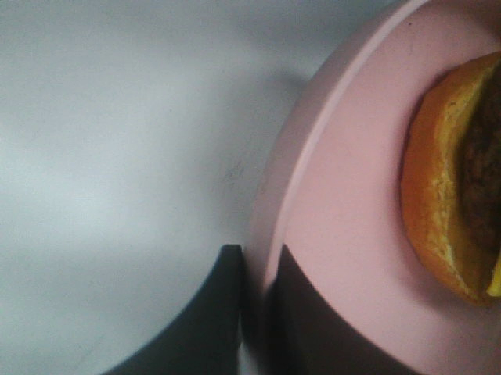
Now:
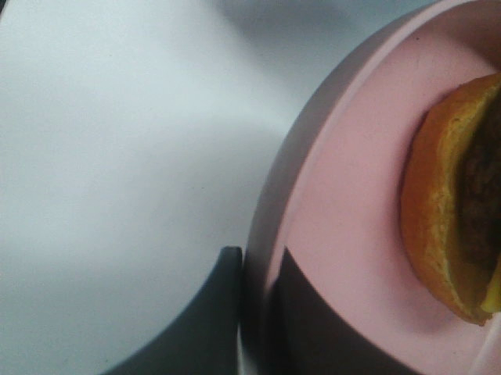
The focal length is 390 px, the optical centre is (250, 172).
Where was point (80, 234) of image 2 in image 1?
out of view
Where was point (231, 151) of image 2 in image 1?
out of view
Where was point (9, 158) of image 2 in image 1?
out of view
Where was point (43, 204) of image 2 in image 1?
out of view
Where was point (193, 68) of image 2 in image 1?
out of view
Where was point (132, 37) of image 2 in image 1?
out of view
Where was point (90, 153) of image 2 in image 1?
out of view
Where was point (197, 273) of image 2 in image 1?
out of view
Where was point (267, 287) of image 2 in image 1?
on the gripper
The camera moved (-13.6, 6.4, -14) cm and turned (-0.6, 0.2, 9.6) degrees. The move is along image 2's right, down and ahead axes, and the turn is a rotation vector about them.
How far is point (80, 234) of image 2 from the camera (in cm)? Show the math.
In image 1: out of view, so can't triangulate
Estimated depth ~ 22.8 cm
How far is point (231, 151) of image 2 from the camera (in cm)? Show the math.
In image 1: out of view, so can't triangulate
Estimated depth ~ 28.4 cm
